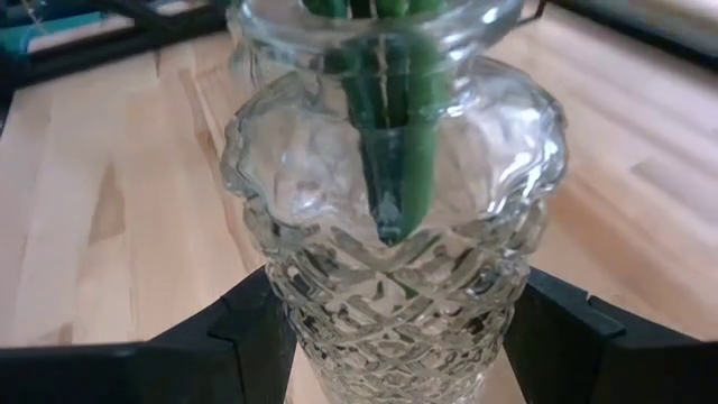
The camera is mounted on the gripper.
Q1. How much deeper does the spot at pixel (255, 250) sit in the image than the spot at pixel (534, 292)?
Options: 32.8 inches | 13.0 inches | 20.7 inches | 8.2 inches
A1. 8.2 inches

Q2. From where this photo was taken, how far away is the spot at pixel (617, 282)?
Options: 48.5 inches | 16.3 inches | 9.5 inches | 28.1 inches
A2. 9.5 inches

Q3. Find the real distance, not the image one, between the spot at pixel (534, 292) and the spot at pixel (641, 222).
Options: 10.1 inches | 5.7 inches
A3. 10.1 inches

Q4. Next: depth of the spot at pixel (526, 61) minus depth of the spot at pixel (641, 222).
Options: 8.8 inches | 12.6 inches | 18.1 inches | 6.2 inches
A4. 6.2 inches

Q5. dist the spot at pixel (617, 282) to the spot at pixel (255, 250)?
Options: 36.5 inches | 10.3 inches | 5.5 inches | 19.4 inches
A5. 10.3 inches

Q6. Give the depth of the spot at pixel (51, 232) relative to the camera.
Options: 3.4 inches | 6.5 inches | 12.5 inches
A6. 12.5 inches

